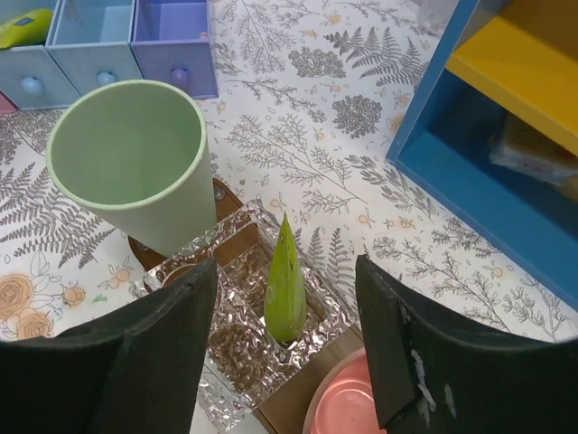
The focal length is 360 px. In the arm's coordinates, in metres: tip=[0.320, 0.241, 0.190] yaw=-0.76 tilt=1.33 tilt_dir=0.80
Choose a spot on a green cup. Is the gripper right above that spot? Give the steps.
Green cup: pixel (127, 151)
Spot straight below the gripper: (285, 269)
Gap right in the image ≈ -0.113 m
Gap up in the image ≈ 0.106 m
Image right, in the arm's axes = (cos(yaw), sin(yaw)) = (cos(-0.76), sin(-0.76)) = (0.725, -0.689)
Image up, in the arm's axes = (-sin(yaw), cos(yaw)) = (0.689, 0.725)
Move = gap right × image right + gap up × image up = -0.113 × (0.725, -0.689) + 0.106 × (0.689, 0.725) = (-0.009, 0.155) m
Target = tip + move = (0.320, 0.241) + (-0.009, 0.155) = (0.311, 0.396) m
Length of the move = √((-0.009)² + 0.155²) = 0.155 m
Lined up (within 0.02 m)? 0.155 ≥ 0.02, so no
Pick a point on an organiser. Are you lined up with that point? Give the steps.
Organiser: pixel (177, 50)
Spot straight below the gripper: (285, 269)
Gap right in the image ≈ -0.107 m
Gap up in the image ≈ 0.253 m
Image right, in the arm's axes = (cos(yaw), sin(yaw)) = (cos(-0.76), sin(-0.76)) = (0.725, -0.689)
Image up, in the arm's axes = (-sin(yaw), cos(yaw)) = (0.689, 0.725)
Move = gap right × image right + gap up × image up = -0.107 × (0.725, -0.689) + 0.253 × (0.689, 0.725) = (0.097, 0.257) m
Target = tip + move = (0.320, 0.241) + (0.097, 0.257) = (0.417, 0.498) m
Length of the move = √(0.097² + 0.257²) = 0.275 m
Lined up (within 0.02 m)? 0.275 ≥ 0.02, so no
